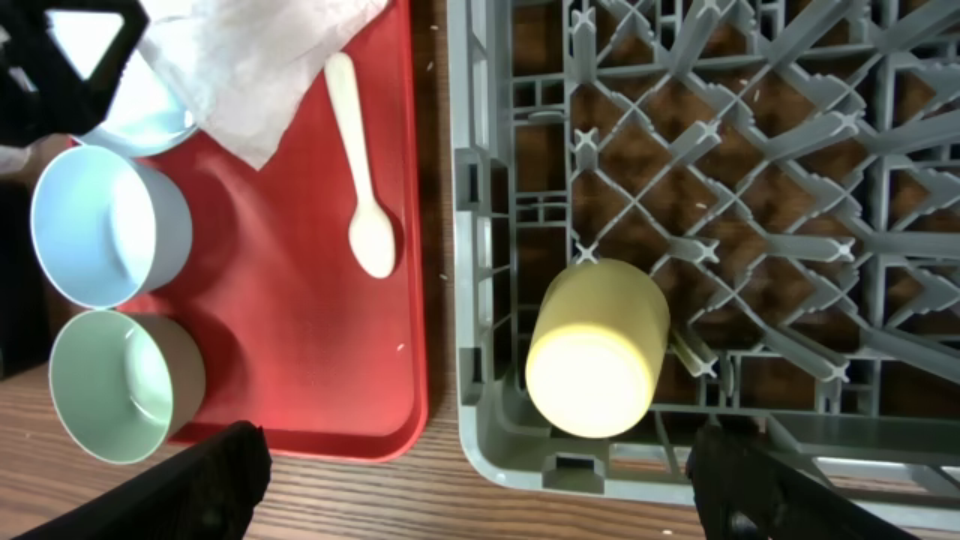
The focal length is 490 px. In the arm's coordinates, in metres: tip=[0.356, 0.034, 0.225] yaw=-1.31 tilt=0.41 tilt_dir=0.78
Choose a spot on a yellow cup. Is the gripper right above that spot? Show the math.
Yellow cup: pixel (597, 347)
Spot straight below the gripper: (538, 321)
Gap right in the image ≈ 0.027 m
Gap up in the image ≈ -0.007 m
Image right, in the arm's axes = (cos(yaw), sin(yaw)) = (cos(-1.31), sin(-1.31)) = (0.258, -0.966)
Image up, in the arm's axes = (-sin(yaw), cos(yaw)) = (0.966, 0.258)
Move = gap right × image right + gap up × image up = 0.027 × (0.258, -0.966) + (-0.007) × (0.966, 0.258) = (0.000, -0.028) m
Goal = tip + move = (0.356, 0.034) + (0.000, -0.028) = (0.356, 0.006) m
Distance to move = √(0.000² + (-0.028)²) = 0.028 m
Lined up (within 0.02 m)? 0.028 ≥ 0.02, so no
